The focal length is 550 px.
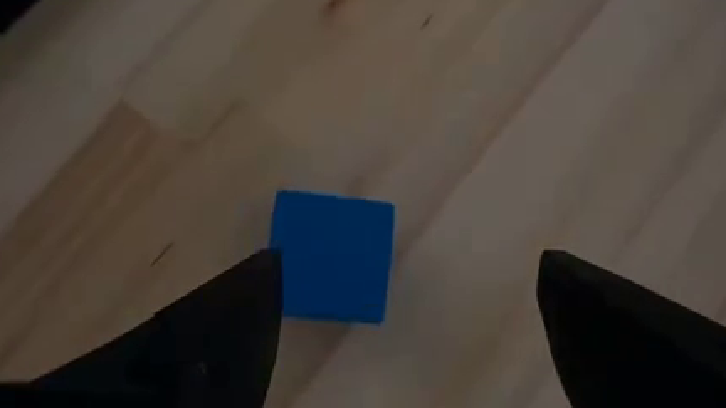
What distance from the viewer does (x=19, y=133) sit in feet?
0.479

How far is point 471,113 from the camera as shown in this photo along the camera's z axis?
0.537 ft

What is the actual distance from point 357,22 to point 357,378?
0.103m

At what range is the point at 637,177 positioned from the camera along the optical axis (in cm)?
16.9

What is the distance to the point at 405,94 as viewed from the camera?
0.530 ft

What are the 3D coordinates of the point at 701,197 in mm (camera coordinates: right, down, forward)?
(108, -2, 171)

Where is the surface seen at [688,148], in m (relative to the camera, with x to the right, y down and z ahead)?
(0.105, -0.018, 0.172)

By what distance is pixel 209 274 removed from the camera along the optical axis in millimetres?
150

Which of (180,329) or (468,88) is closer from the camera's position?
(180,329)

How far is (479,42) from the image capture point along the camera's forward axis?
0.166 m

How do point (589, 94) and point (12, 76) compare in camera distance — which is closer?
point (12, 76)

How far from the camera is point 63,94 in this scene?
0.148 meters

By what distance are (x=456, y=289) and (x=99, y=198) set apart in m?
0.102

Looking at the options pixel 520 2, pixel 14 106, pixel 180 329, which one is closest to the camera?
pixel 180 329

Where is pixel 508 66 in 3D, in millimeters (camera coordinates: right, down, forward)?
(45, -43, 167)

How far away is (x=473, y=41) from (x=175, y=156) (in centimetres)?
9.5

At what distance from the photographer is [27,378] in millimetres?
141

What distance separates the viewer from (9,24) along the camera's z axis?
148 mm

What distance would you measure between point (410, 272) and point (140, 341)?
0.320 ft

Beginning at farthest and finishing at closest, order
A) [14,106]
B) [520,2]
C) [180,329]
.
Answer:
[520,2] > [14,106] > [180,329]

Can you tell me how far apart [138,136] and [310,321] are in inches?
2.75
